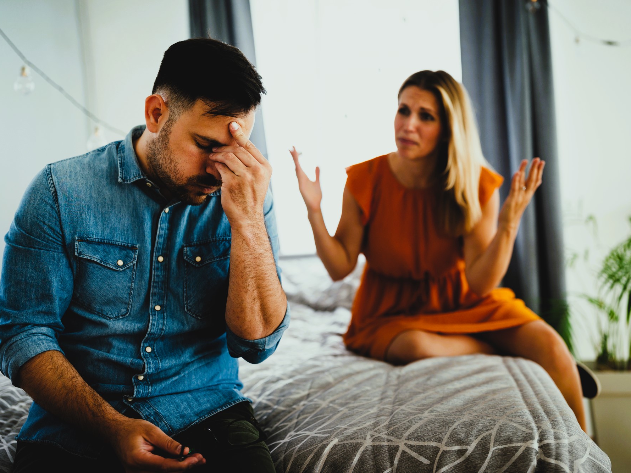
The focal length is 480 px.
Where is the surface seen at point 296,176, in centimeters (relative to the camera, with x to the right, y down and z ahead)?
(-6, -19, 154)

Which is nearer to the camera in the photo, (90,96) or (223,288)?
(223,288)

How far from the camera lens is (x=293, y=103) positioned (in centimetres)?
241

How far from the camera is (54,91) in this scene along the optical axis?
2.15 m

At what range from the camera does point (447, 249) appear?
1.68 meters

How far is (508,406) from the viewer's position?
0.95 metres

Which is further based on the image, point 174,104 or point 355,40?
point 355,40

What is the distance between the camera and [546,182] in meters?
2.22

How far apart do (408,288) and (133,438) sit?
110 cm

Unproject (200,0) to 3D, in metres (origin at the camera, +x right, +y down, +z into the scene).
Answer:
(-0.59, -1.21, 2.48)

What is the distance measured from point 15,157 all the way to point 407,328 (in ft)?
5.05

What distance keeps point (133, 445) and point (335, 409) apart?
45 cm

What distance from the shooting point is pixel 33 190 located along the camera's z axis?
3.05 ft

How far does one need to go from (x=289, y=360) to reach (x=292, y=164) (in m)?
1.22

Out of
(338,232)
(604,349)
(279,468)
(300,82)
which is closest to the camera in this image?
(279,468)

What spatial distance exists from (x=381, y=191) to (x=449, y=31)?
1133 millimetres

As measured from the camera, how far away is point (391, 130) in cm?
190

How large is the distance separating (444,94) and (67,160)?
1151 millimetres

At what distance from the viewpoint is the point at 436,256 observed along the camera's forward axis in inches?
65.7

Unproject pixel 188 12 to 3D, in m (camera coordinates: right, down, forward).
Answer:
(-0.67, -1.17, 2.53)

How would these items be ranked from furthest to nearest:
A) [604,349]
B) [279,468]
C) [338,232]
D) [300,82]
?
[300,82]
[604,349]
[338,232]
[279,468]

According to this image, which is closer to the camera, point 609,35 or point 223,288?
point 223,288

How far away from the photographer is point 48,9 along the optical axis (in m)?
2.11
